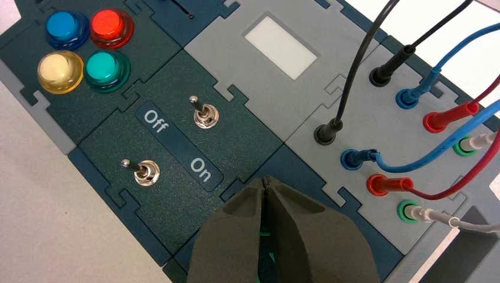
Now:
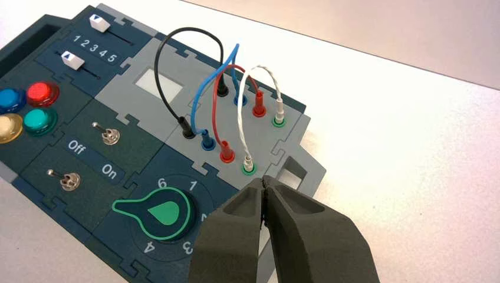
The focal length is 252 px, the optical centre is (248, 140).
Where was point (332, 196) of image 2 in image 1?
hidden
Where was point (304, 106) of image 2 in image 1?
out of view
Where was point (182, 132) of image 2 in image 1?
[314, 133]
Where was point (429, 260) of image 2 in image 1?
out of view
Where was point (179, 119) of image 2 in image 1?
[333, 122]
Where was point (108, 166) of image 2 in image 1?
[200, 161]
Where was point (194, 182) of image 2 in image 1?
hidden
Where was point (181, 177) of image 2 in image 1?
hidden
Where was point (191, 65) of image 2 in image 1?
[334, 22]
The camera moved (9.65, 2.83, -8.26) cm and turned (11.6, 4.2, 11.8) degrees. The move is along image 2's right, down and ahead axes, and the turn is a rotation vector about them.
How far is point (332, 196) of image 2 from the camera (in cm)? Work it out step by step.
Match in image 1: hidden, so can't triangulate
Estimated depth ~ 30.6 cm
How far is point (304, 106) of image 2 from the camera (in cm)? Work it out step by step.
Match in image 1: out of view, so can't triangulate
Estimated depth ~ 25.9 cm
